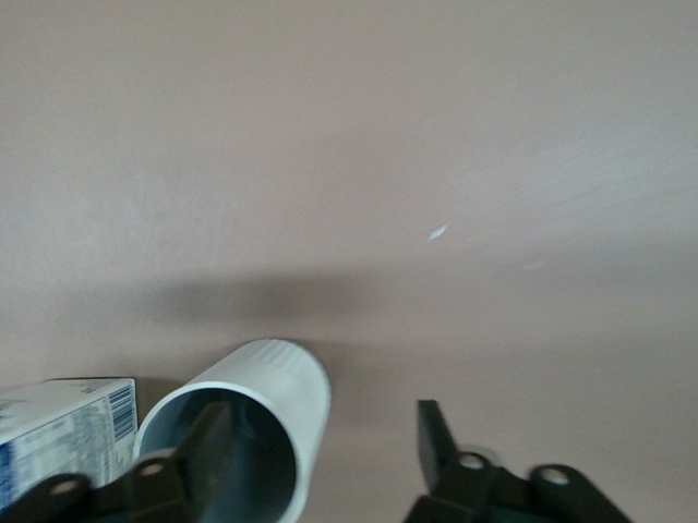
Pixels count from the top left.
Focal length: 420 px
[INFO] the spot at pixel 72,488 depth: 4 in
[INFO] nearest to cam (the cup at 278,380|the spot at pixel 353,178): the cup at 278,380
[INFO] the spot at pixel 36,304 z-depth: 12 in
